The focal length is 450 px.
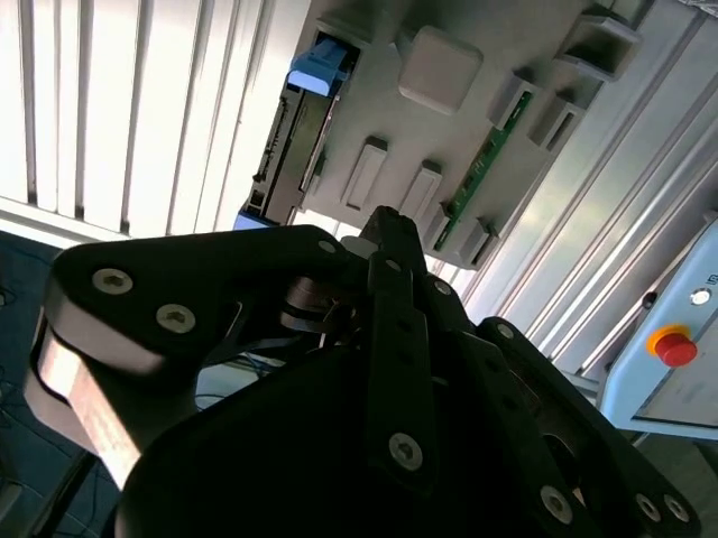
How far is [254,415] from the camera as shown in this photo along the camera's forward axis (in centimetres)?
7.0

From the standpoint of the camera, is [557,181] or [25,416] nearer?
[557,181]

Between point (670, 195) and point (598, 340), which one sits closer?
point (670, 195)

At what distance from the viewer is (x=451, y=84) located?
0.619ft

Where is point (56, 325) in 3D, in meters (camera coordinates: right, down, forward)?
(-0.051, 0.010, 0.075)

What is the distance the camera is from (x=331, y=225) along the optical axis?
0.386 metres

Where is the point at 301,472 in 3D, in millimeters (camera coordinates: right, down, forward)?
(-8, 30, 65)

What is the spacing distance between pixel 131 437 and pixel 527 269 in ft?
1.274

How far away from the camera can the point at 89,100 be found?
1.107 feet

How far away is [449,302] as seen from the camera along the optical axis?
0.119 metres

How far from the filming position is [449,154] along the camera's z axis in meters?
0.343

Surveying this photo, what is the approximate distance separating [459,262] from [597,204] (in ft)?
0.405

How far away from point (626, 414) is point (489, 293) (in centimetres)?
19.1

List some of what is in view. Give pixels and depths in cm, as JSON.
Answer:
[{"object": "holder", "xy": [449, 111], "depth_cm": 19.5}, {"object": "disk", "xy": [293, 135], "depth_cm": 19.3}]

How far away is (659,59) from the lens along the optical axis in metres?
0.311

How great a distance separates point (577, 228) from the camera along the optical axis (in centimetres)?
38.1
